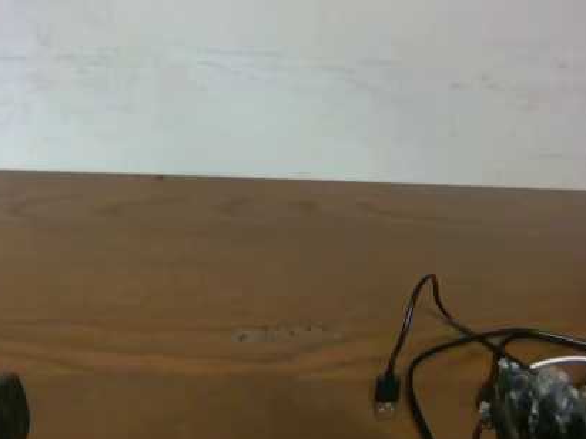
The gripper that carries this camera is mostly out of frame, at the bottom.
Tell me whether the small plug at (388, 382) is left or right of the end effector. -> right
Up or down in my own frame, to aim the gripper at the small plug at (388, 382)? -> down
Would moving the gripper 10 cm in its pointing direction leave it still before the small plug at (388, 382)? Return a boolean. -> true
